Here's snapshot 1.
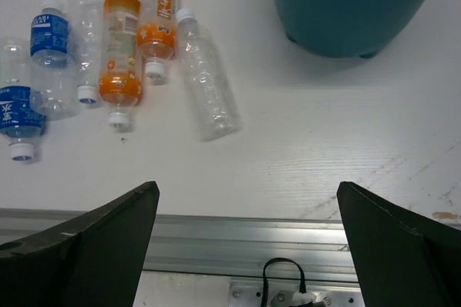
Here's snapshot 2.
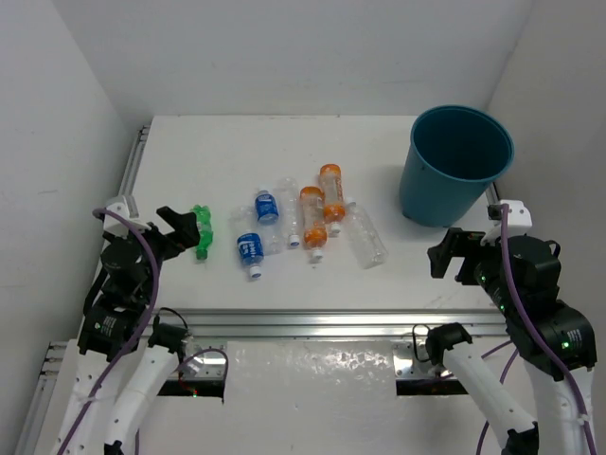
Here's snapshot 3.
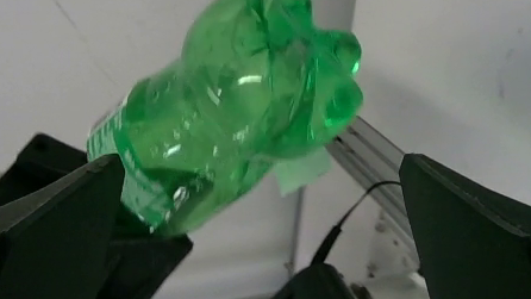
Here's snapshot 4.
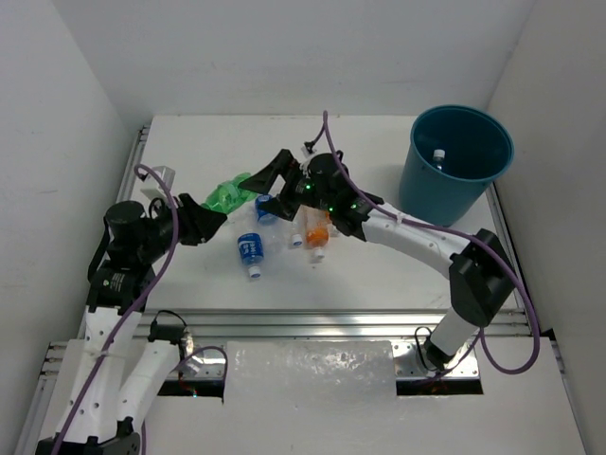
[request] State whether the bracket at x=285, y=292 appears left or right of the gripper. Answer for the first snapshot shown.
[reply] Right
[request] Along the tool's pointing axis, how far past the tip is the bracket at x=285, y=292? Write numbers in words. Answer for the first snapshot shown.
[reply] Three centimetres
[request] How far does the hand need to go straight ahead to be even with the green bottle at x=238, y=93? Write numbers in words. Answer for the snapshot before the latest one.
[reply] Two centimetres
